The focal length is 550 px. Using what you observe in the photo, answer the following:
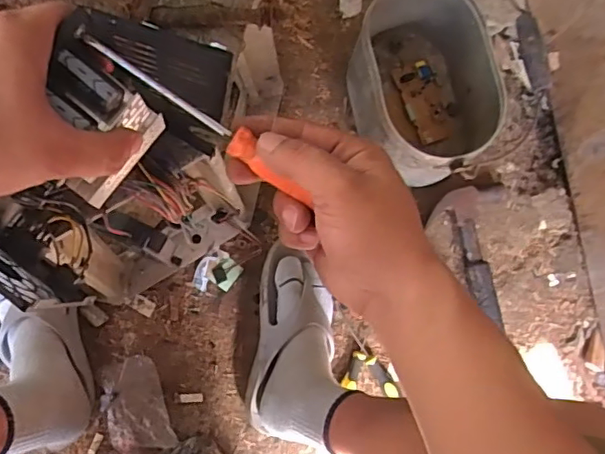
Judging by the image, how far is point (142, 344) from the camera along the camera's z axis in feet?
2.47

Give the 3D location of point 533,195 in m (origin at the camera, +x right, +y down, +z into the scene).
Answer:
(0.336, -0.043, 0.829)

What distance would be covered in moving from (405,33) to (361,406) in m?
0.55

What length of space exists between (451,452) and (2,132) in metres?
0.27

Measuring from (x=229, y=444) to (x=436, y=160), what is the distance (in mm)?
471

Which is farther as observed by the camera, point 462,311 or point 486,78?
point 486,78

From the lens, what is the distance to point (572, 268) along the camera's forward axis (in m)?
0.85

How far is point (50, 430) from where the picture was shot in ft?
1.99

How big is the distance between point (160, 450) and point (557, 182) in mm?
709

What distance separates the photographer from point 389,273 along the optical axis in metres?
0.28

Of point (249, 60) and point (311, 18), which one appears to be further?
point (311, 18)

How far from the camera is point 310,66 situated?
0.84m

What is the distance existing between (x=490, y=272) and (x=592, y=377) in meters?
0.22

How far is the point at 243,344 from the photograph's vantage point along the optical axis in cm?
76.5

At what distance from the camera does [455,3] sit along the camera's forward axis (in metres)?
0.75

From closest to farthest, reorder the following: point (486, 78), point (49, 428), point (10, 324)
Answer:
point (49, 428)
point (10, 324)
point (486, 78)

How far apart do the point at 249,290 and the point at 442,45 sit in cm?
45.1

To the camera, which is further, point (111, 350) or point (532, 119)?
point (532, 119)

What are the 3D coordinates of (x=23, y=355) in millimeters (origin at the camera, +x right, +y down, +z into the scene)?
(-339, 156, 640)

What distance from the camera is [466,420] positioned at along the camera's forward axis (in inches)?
10.74

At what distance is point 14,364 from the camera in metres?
0.65

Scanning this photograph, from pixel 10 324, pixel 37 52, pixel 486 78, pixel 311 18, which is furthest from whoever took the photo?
pixel 311 18

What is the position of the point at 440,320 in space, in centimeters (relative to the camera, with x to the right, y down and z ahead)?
(6.9, 4.7, 27.7)
